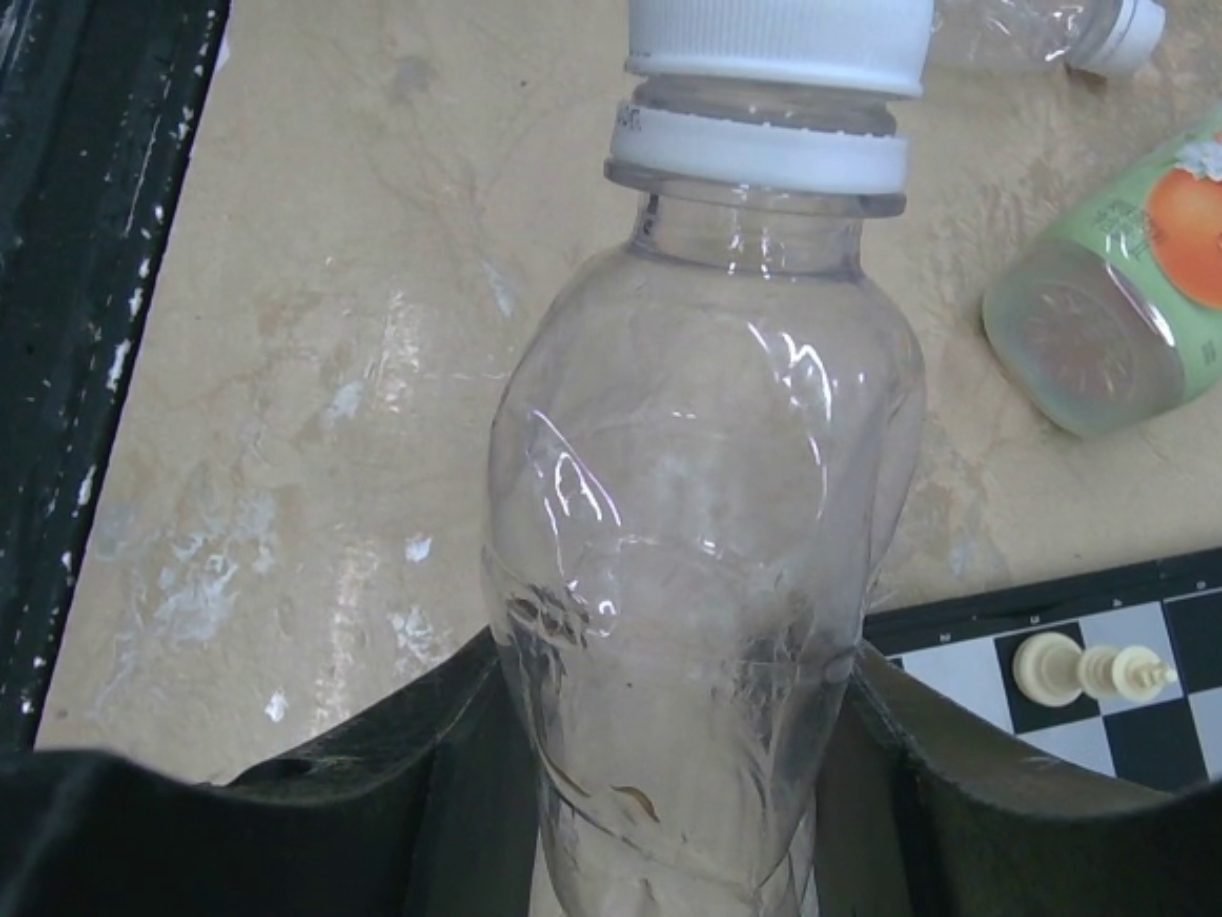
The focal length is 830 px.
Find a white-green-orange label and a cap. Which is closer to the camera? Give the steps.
White-green-orange label: pixel (1218, 226), depth ~ 26.7 cm
Cap: pixel (825, 43), depth ~ 7.1 cm
Depths: 7.1 < 26.7
Closer to the camera: cap
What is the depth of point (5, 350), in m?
0.277
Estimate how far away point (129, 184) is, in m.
0.293
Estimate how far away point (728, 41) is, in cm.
7.2
